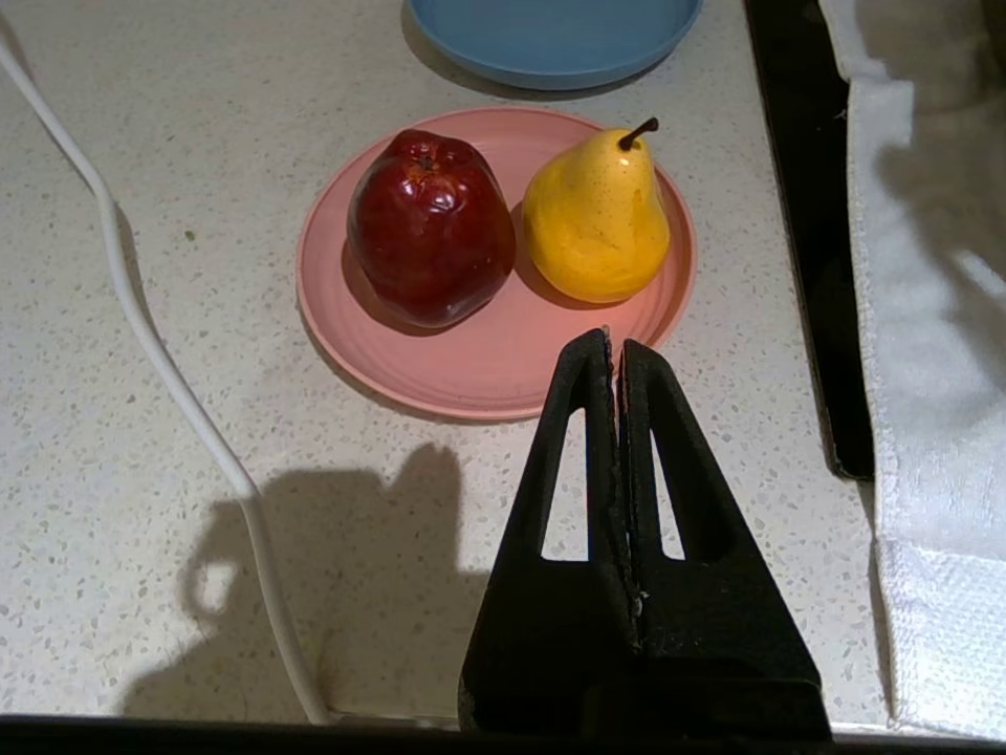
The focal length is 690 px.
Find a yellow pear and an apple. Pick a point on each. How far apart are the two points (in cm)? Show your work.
Yellow pear: pixel (596, 223), depth ≈ 28.7 cm
Apple: pixel (429, 216), depth ≈ 26.7 cm
Offset across the image ≈ 6.7 cm
Depth offset = 28.7 - 26.7 = 2.0 cm
Total distance = √(offset across the image² + depth offset²) = √(6.7² + 2.0²) = 7.0 cm
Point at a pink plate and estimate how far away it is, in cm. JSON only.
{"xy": [466, 370], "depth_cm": 31.5}
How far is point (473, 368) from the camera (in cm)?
31.5
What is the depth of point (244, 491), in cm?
28.8
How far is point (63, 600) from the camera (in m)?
0.266
